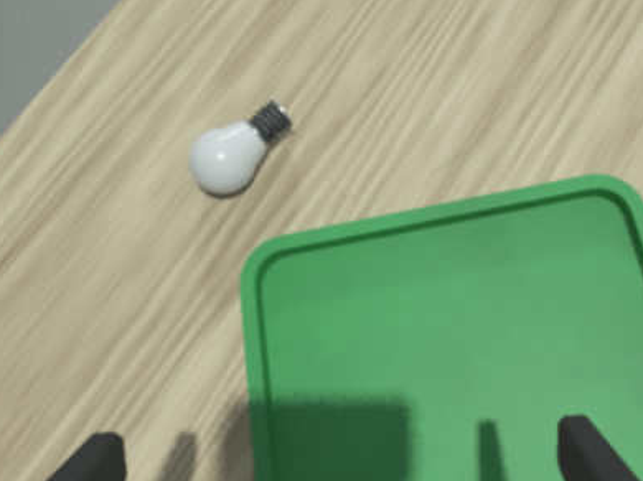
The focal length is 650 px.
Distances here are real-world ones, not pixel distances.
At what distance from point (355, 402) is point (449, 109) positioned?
13.9 centimetres

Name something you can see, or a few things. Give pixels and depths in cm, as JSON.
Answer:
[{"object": "bulb", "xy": [236, 149], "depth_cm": 28.7}, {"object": "tray", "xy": [472, 386], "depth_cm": 26.0}]

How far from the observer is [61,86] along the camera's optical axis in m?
0.346

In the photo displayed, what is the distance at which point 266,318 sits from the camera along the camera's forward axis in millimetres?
285

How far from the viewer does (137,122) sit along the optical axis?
0.331m

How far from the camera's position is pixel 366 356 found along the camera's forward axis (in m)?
0.272

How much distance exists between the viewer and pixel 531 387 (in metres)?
0.255

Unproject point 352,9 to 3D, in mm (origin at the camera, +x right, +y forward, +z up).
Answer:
(15, 326, 119)

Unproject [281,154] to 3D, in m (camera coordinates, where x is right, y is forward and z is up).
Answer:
(-0.019, 0.310, 0.041)

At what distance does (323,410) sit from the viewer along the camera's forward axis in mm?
269

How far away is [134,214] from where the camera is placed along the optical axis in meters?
0.316

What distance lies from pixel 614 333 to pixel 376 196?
11.6 cm

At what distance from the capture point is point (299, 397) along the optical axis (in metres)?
0.273
